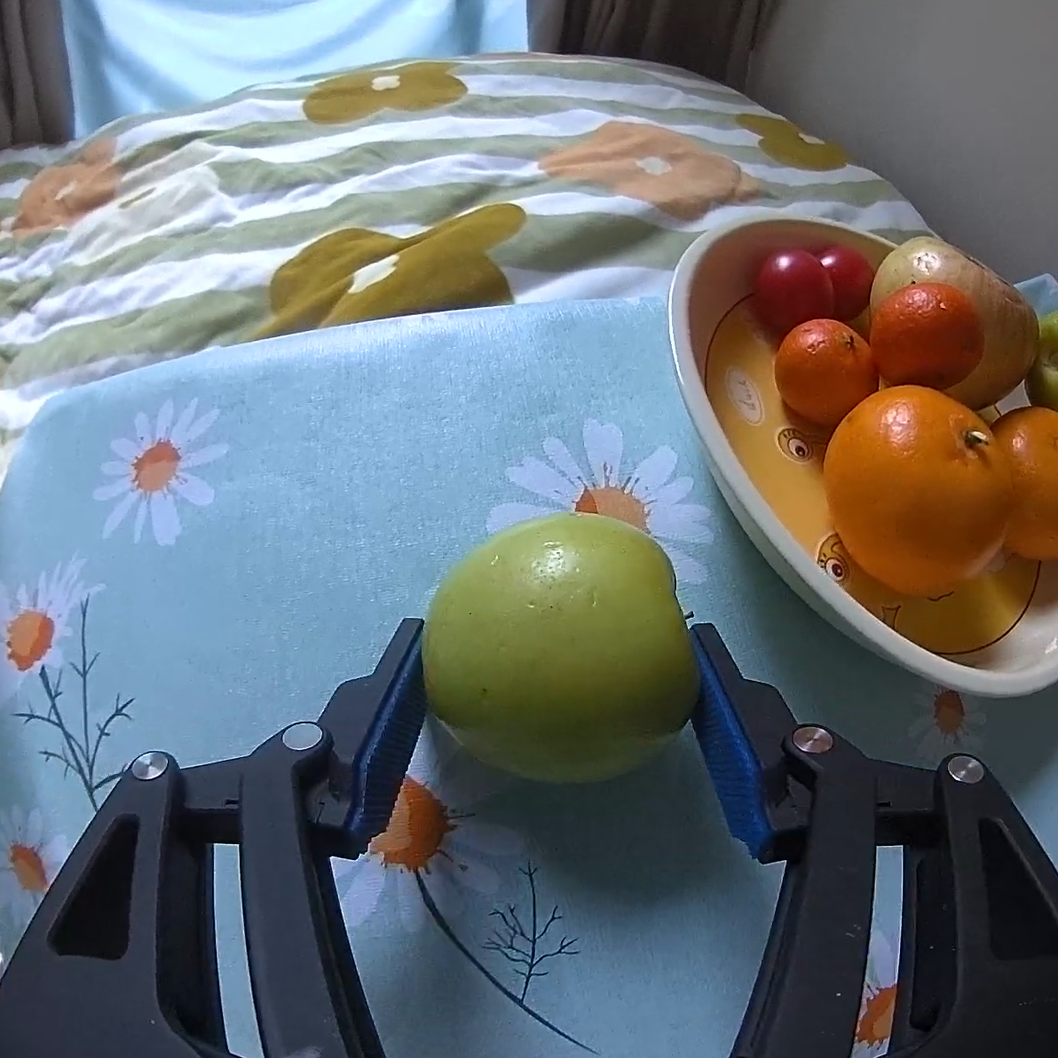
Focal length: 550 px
[request] will need to grip the apple, how wide is it
Round it. Reply in plain English.
[reply] The apple: about 5 centimetres.
